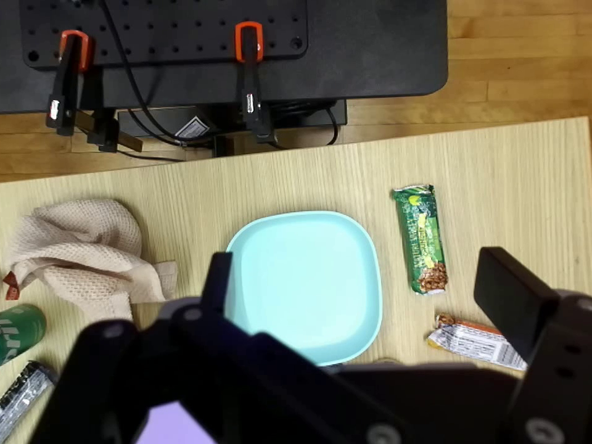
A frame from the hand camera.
Query: Say the depth of the turquoise plate located at (307,283). (Unit: mm)
Result: 563 millimetres
Query: Find the depth of the green granola bar located at (422,240). (Unit: mm)
Result: 541 millimetres
Query: Check whether the distance from the camera to the clamp located at (250,79) is below 1000 millimetres. Answer yes or no.
Result: yes
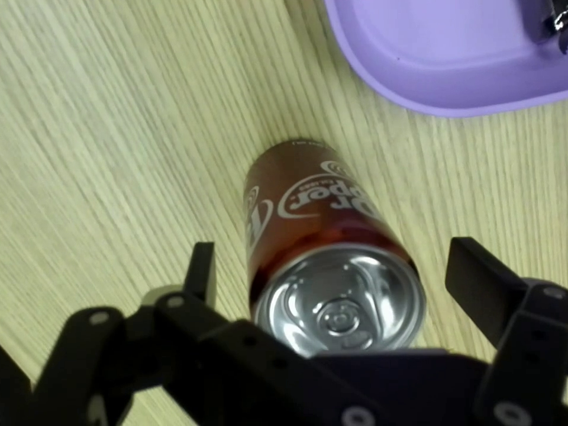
Query: Say the depth of the can located at (312,219). (Unit: mm)
Result: 141 millimetres
Query: Find the depth of the point at (404,212). (Unit: mm)
Result: 245 millimetres
Query: Check whether the distance from the camera to the point at (157,221) is below 100 millimetres. Answer yes or no.
Result: no
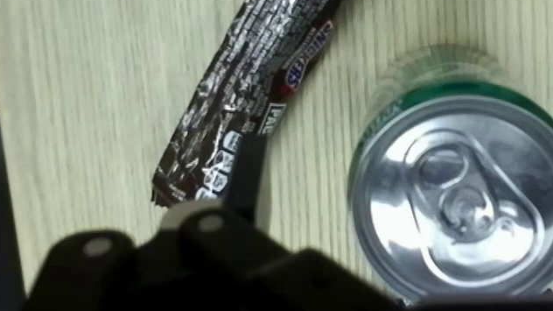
Query: Say the depth of the green can located at (469,206). (Unit: mm)
Result: 147 millimetres
Query: Find the depth of the brown bar located at (261,50). (Unit: mm)
Result: 221 millimetres
Query: Check whether the distance from the camera to the point at (300,206) is below 200 millimetres. Answer yes or no.
Result: no
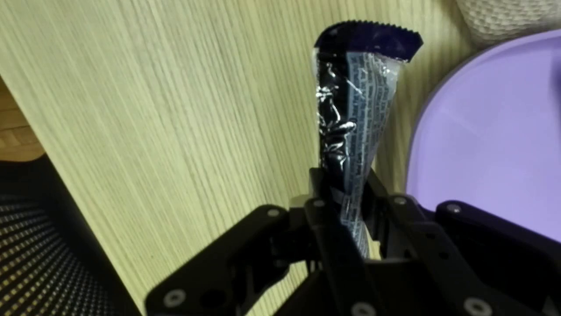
Query: Say the depth of the dark shiny-wrapped bar located at (351,109). (Unit: mm)
Result: 137 millimetres
Query: Find the depth of the point at (381,120). (Unit: mm)
Result: 142 millimetres
Query: Check whether the distance from the camera to the point at (507,77) is below 100 millimetres. Answer yes or no.
Result: no
